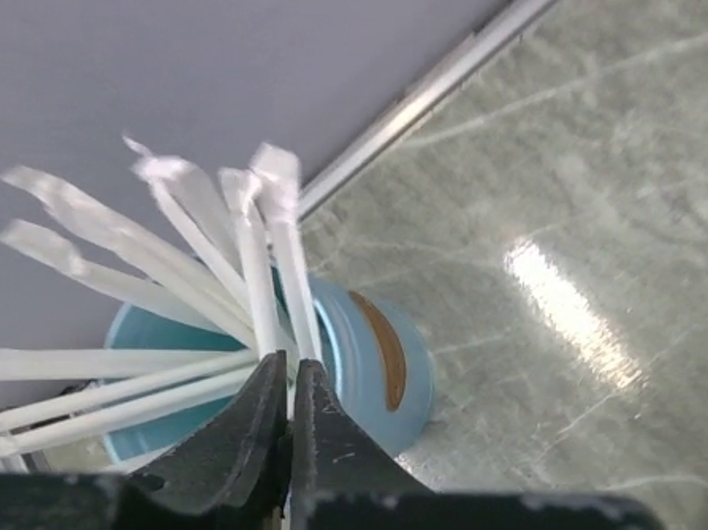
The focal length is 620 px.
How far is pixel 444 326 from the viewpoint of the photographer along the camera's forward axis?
36.2cm

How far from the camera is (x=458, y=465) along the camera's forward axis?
0.346 meters

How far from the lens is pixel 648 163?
0.344m

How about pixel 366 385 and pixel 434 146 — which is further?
pixel 434 146

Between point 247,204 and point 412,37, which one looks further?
point 412,37

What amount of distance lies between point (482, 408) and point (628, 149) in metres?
0.163

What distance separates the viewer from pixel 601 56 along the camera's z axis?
14.26 inches

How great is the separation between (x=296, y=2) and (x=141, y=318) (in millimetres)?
171

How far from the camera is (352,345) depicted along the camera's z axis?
22.8 centimetres

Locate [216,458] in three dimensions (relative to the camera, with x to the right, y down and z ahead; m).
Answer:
(-0.019, 0.027, 0.083)

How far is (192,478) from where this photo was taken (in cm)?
7.5

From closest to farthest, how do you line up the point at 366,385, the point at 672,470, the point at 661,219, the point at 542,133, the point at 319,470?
the point at 319,470, the point at 366,385, the point at 672,470, the point at 661,219, the point at 542,133

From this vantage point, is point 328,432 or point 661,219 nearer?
point 328,432

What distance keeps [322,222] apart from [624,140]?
18.0 cm

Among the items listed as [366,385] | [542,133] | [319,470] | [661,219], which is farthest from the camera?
[542,133]

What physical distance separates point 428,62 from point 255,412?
346 millimetres

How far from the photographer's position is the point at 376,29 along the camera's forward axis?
1.176ft

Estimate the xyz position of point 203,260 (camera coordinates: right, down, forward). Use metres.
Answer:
(-0.054, -0.002, 0.222)

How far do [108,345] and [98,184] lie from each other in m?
0.111

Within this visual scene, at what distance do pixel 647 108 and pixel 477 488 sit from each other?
0.748 ft

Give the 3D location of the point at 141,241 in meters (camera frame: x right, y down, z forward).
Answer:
(-0.076, -0.008, 0.218)

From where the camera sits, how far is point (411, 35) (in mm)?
380

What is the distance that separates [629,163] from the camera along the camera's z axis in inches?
13.66
